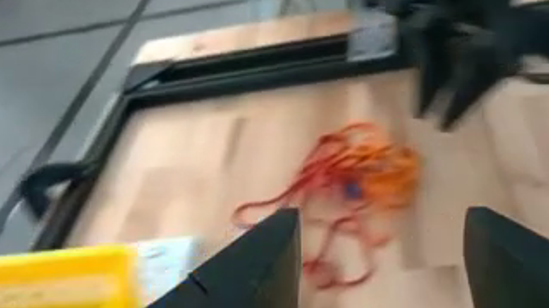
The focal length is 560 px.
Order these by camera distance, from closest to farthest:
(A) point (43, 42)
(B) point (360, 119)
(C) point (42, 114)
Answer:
(B) point (360, 119) → (C) point (42, 114) → (A) point (43, 42)

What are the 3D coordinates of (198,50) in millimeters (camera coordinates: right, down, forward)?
(-102, -143, 778)

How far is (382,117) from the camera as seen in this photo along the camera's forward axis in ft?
1.877

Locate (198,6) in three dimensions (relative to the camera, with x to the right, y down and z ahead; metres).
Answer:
(-0.421, -0.842, 3.195)

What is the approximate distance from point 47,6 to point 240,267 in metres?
4.118

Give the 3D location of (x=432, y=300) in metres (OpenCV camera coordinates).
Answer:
(0.116, 0.106, 0.399)

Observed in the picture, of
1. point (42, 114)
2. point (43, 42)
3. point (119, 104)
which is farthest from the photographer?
point (43, 42)

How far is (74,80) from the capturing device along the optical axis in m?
2.881

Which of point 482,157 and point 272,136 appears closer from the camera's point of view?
point 482,157

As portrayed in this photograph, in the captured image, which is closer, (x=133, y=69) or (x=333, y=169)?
(x=333, y=169)

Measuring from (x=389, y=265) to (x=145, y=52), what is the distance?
0.528 metres

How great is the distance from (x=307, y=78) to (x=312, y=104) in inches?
1.77

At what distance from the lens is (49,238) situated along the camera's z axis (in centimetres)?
55.7

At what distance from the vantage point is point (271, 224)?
9.8cm

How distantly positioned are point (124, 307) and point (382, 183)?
0.307 metres

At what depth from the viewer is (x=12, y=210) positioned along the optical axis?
2.177m

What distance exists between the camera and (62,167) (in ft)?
1.986

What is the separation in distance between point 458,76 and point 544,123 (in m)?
0.148

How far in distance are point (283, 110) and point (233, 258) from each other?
55.0cm

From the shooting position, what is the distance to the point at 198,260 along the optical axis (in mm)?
316

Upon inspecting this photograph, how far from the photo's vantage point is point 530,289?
0.075 m

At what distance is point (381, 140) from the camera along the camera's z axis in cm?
54.6

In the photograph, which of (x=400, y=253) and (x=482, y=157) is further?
(x=482, y=157)
